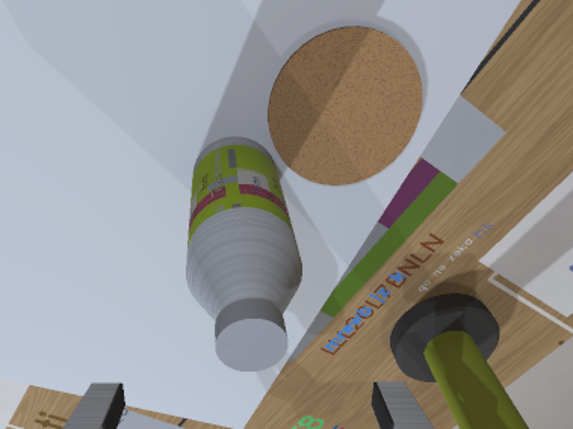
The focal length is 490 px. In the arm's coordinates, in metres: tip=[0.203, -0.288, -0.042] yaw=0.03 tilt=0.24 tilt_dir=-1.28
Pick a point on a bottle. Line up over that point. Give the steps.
Bottle: pixel (242, 253)
Spot straight below the gripper: (243, 327)
Gap right in the image ≈ 0.001 m
Gap up in the image ≈ 0.012 m
Image right, in the arm's axes = (cos(yaw), sin(yaw)) = (cos(0.03), sin(0.03)) = (1.000, 0.030)
Image up, in the arm's axes = (-sin(yaw), cos(yaw)) = (-0.030, 1.000)
Move = gap right · image right + gap up · image up = 0.001 · (1.000, 0.030) + 0.012 · (-0.030, 1.000) = (0.001, 0.012) m
New position = tip + move = (0.203, -0.288) + (0.001, 0.012) = (0.204, -0.276) m
Length of the move = √(0.001² + 0.012²) = 0.012 m
Lined up to begin with (within 0.02 m)? 0.012 < 0.02, so yes
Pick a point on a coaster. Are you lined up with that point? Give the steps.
Coaster: pixel (345, 106)
Spot straight below the gripper: (243, 327)
Gap right in the image ≈ 0.073 m
Gap up in the image ≈ 0.037 m
Image right, in the arm's axes = (cos(yaw), sin(yaw)) = (cos(0.03), sin(0.03)) = (1.000, 0.030)
Image up, in the arm's axes = (-sin(yaw), cos(yaw)) = (-0.030, 1.000)
Move = gap right · image right + gap up · image up = 0.073 · (1.000, 0.030) + 0.037 · (-0.030, 1.000) = (0.072, 0.039) m
New position = tip + move = (0.203, -0.288) + (0.072, 0.039) = (0.275, -0.249) m
Length of the move = √(0.072² + 0.039²) = 0.082 m
Lined up (within 0.02 m)? 0.082 ≥ 0.02, so no
